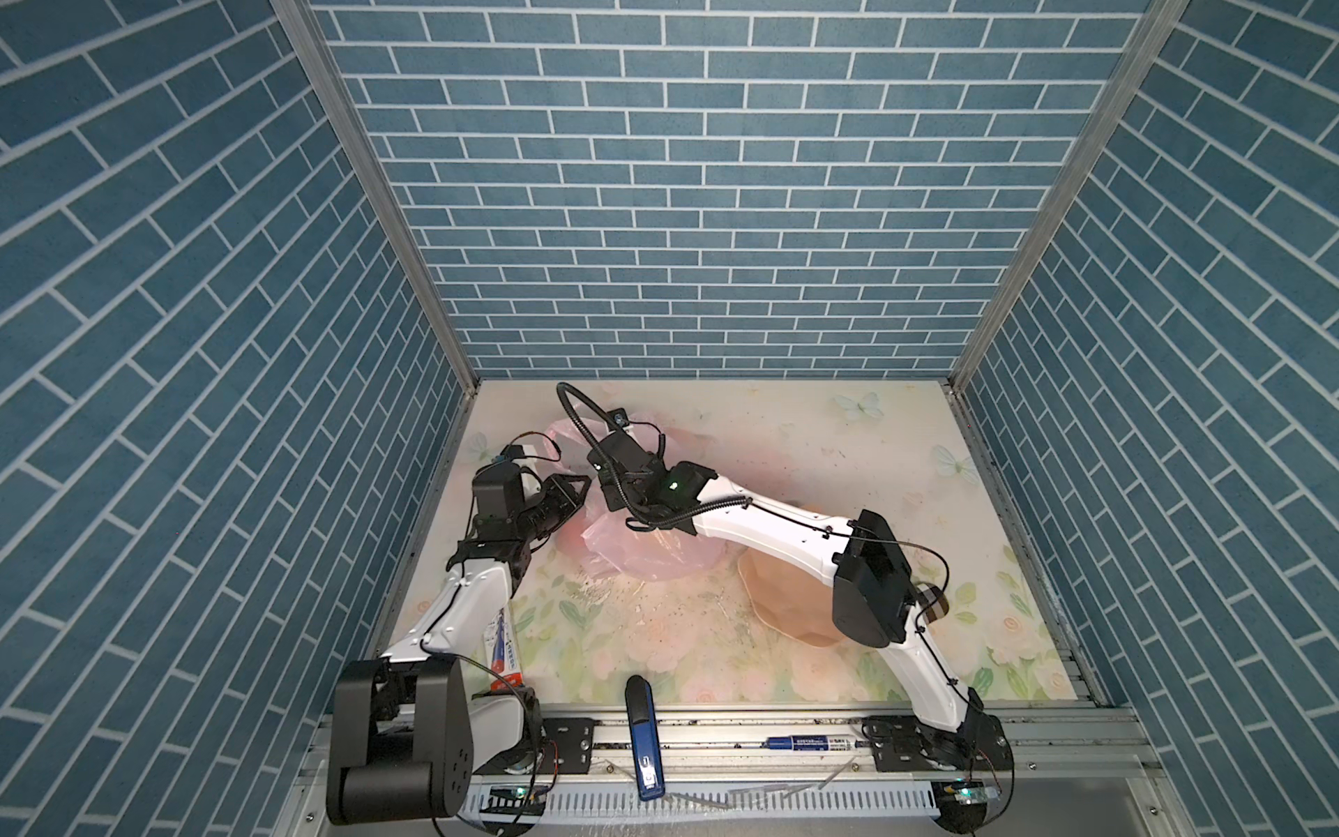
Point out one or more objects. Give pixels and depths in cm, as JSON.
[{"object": "blue black handheld device", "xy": [639, 699], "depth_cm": 77.3}]
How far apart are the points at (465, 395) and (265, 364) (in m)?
0.59
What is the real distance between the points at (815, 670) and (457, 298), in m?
1.00
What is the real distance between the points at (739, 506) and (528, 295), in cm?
74.4
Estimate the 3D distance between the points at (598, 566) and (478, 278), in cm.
64.0
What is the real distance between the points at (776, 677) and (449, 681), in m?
0.55
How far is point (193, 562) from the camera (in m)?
0.57
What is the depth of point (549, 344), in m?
1.19
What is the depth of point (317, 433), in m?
0.76
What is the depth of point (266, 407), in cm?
67.2
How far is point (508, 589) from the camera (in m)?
0.61
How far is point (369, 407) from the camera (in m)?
0.90
